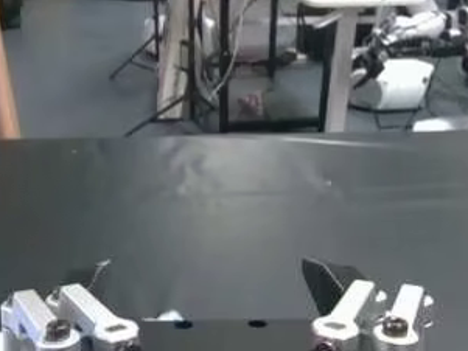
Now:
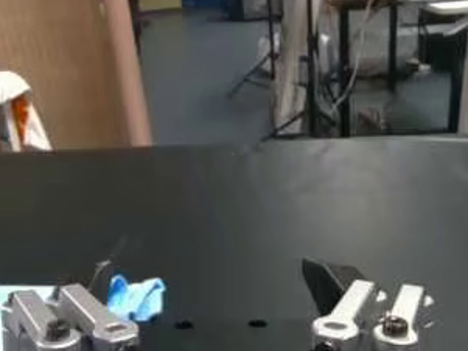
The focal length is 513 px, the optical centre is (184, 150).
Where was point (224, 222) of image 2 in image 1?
[49, 237]
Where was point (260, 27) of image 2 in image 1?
[146, 7]
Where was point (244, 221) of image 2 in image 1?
[73, 235]
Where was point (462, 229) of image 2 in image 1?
[307, 244]
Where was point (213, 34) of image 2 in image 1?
[99, 12]
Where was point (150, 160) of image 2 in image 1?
out of view
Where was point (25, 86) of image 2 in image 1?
out of view
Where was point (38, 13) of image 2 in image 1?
out of view
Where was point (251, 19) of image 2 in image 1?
out of view
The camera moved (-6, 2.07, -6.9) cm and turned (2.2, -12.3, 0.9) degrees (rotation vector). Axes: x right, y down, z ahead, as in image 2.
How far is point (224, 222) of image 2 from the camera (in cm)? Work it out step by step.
Same point in image 1: (49, 237)
Lens distortion: small
With the camera's turn undone = (49, 237) rotated by (-2.2, 12.3, -0.9) degrees = (163, 256)
Parallax in x = 163 − 224 = -61 px
Pixels from centre = 163 − 184 = -21 px
Depth = (focal length × move right − pixels from centre × move ahead) ÷ parallax = (513 × (-6) − (-21) × (-6.9)) ÷ (-61) = (-3078 − 144.9) ÷ (-61) = -3222.9 ÷ (-61) = 52.8 cm
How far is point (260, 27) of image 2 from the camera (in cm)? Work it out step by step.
Same point in image 1: (146, 7)
Lens distortion: small
With the camera's turn undone = (146, 7) rotated by (-2.2, 12.3, -0.9) degrees = (254, 27)
Parallax in x = 254 − 260 = -6 px, too small to triangulate
Depth ≈ 563.9 cm
